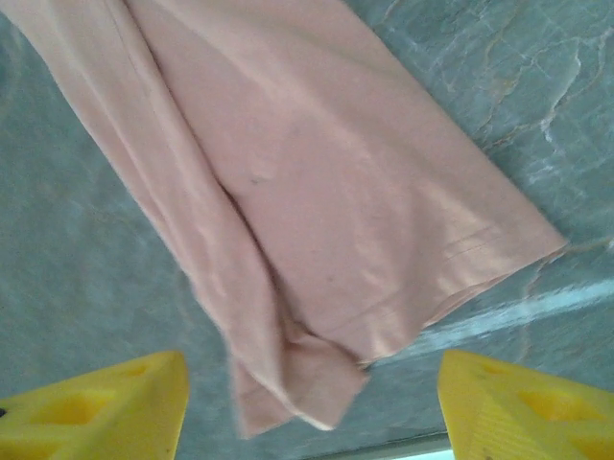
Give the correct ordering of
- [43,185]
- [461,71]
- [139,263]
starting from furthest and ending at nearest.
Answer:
1. [43,185]
2. [139,263]
3. [461,71]

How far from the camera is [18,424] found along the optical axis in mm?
60

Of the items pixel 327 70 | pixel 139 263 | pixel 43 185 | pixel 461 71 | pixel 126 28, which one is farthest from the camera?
pixel 43 185

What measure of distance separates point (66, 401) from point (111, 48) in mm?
285

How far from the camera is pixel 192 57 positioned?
0.251m

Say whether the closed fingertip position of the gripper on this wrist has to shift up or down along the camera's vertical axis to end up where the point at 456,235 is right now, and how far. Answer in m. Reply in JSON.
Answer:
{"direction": "up", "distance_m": 0.031}

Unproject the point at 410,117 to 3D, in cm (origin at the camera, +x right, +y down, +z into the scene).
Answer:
(5.3, -5.9, 20.1)

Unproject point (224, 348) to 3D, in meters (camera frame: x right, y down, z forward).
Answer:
(-0.065, 0.093, 0.285)

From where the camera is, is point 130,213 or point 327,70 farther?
point 130,213

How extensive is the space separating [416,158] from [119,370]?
0.172 metres

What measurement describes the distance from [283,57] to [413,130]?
0.297 ft

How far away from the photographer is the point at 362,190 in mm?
219

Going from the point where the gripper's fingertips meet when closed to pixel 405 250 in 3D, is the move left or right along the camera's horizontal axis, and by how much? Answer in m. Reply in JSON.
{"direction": "right", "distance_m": 0.054}

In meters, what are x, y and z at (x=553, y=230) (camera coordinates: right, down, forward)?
(0.119, 0.002, 0.184)

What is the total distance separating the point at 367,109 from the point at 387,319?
12.3cm

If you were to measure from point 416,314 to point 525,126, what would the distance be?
115 millimetres

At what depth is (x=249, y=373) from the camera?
0.899ft

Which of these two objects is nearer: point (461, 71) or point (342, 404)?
point (461, 71)

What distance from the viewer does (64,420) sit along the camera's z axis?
7.0 centimetres

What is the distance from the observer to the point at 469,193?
195mm

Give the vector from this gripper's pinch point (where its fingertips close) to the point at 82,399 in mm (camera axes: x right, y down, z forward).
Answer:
(-44, -2, -23)

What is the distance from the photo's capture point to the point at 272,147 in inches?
9.37

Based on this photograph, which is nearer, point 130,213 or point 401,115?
point 401,115

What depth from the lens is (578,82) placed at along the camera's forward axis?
0.169 m

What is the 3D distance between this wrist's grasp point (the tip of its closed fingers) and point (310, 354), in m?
0.157

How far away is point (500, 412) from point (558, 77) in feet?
0.553

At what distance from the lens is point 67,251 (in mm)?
343
